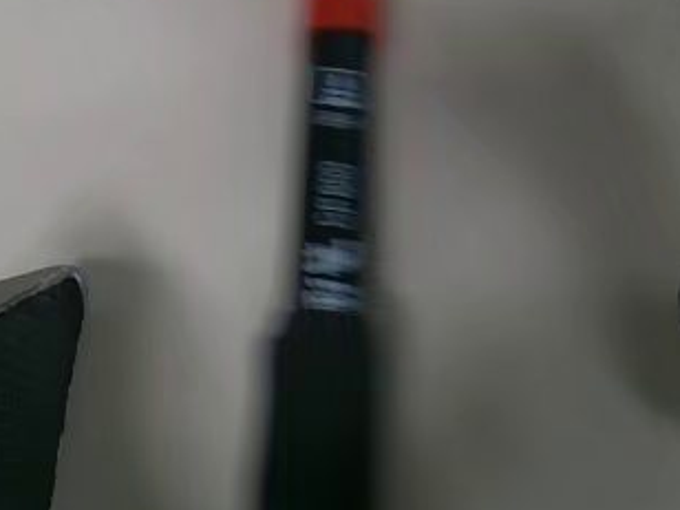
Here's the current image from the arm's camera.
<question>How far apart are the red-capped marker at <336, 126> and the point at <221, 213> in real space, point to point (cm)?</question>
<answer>1.9 cm.</answer>
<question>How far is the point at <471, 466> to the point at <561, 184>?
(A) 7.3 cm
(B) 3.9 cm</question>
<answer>(B) 3.9 cm</answer>
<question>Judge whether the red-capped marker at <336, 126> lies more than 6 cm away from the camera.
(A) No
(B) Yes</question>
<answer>(B) Yes</answer>
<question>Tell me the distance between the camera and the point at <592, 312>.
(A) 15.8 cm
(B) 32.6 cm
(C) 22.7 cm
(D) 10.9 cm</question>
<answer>(D) 10.9 cm</answer>
